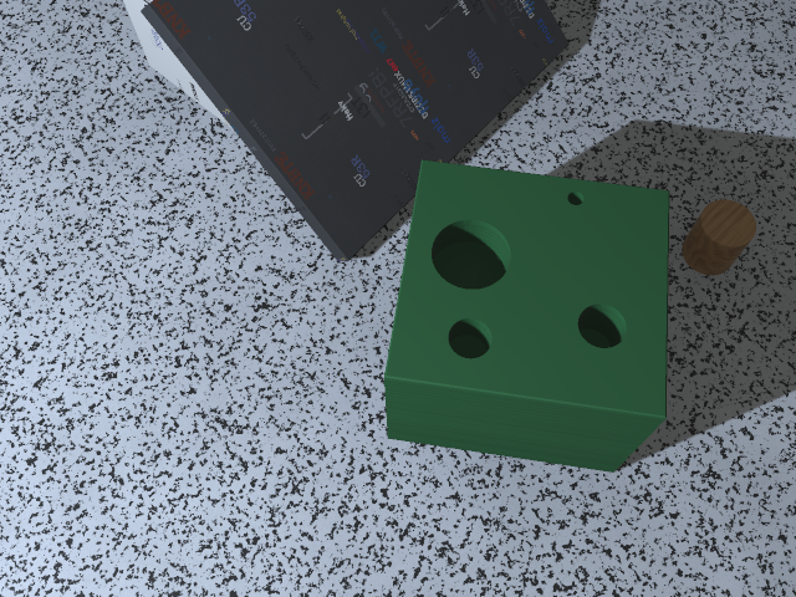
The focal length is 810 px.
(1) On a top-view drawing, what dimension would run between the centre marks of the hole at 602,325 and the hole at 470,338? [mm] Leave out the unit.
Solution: 38
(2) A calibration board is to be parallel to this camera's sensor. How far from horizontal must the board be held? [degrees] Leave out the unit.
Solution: 26
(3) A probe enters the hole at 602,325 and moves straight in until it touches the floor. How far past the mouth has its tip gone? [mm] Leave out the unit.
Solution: 18
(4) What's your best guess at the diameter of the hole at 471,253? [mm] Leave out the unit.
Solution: 23
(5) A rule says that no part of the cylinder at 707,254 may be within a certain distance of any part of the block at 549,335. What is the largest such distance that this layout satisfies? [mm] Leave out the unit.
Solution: 26
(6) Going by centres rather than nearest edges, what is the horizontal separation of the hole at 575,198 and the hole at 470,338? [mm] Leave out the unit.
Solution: 57
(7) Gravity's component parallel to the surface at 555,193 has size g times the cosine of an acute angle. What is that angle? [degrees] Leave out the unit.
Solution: 90
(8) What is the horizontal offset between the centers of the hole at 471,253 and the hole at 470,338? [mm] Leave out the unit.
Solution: 27
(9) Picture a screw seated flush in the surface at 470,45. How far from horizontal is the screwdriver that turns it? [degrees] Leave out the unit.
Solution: 48
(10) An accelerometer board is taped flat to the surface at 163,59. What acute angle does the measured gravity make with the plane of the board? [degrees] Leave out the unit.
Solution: 0
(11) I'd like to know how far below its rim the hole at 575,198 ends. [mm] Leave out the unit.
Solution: 4
